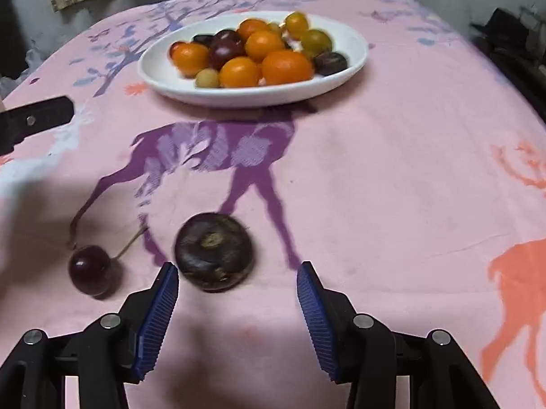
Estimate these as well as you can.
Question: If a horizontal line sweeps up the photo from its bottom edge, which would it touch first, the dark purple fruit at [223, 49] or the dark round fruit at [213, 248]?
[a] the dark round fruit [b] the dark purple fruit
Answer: [a] the dark round fruit

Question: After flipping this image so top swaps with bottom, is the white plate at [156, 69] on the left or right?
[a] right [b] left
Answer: [b] left

